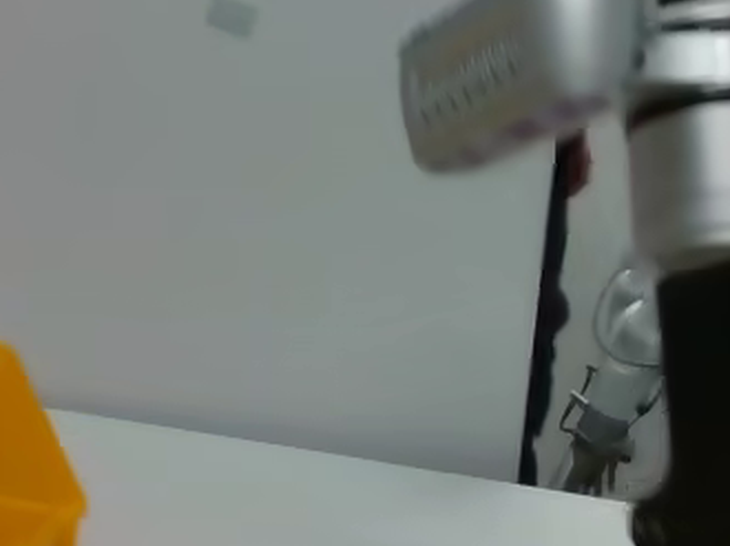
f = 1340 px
What's the 3D distance the spot at pixel (361,513) to the spot at pixel (255,36)? (Unit: cm) Reply in plain English.
approx 29.8cm

What's the length of the vector from the spot at pixel (432,498) to the spot at pixel (556,513)? (Unit: cm) Reply in plain English.
I'd say 6.8cm.

Along the viewing direction, how far away is the spot at pixel (255,36)? (Unit: cm) Reply in plain English.
82.6cm or so.

Check: the spot at pixel (556,513) nearer than 100cm to camera? Return a boolean.
true

